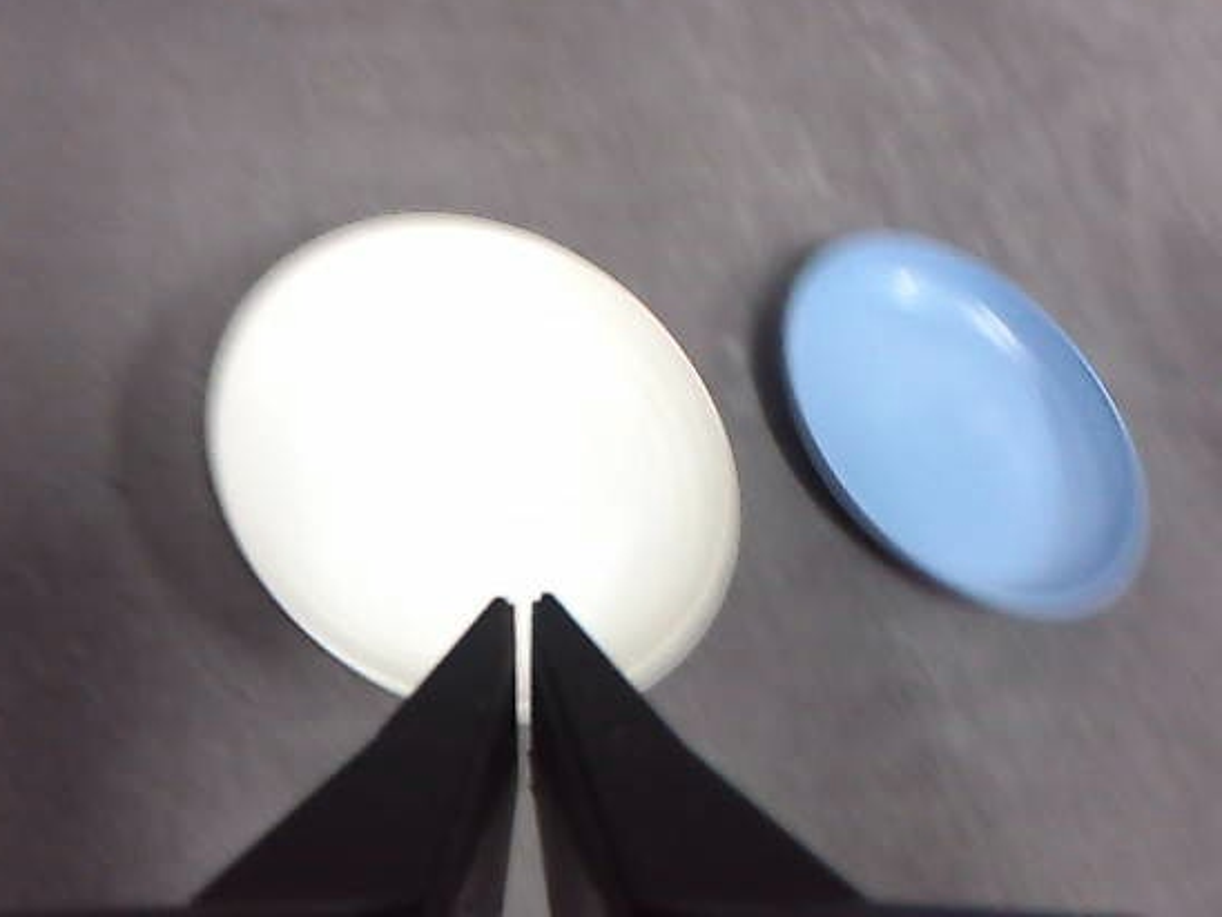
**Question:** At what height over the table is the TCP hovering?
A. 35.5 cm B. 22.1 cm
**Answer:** B

